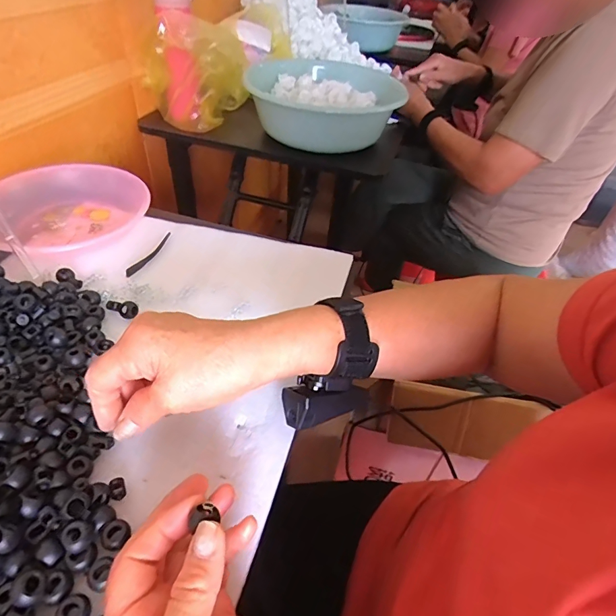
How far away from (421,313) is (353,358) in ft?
0.234

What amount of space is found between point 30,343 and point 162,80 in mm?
573

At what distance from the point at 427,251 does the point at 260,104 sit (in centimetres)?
56.2

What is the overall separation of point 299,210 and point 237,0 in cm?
54.7

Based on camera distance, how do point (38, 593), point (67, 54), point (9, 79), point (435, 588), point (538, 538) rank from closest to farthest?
point (538, 538) < point (38, 593) < point (435, 588) < point (9, 79) < point (67, 54)

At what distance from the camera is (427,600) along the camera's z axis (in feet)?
0.889

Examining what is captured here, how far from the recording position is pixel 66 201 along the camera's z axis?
535 mm

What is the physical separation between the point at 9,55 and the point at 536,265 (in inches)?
39.86

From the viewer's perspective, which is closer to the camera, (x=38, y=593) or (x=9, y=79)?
(x=38, y=593)

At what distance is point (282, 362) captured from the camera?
0.900 ft

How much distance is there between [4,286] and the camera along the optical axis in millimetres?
393

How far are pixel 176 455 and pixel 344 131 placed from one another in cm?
60.1

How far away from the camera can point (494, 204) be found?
876 mm

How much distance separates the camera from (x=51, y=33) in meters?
0.582

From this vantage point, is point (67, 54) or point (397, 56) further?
point (397, 56)

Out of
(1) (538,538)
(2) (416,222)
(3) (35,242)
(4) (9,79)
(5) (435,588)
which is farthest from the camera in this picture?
(2) (416,222)

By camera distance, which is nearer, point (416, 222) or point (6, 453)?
point (6, 453)

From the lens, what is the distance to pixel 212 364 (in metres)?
0.255

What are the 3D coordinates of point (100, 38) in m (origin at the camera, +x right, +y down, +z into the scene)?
(-0.344, -0.446, 0.680)

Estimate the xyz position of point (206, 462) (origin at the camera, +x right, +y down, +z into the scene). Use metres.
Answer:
(-0.078, 0.118, 0.315)

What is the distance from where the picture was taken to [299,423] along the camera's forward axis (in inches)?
12.60

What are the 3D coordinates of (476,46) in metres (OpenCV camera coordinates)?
(0.645, -1.005, 1.573)

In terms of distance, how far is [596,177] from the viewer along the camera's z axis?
79.3 cm
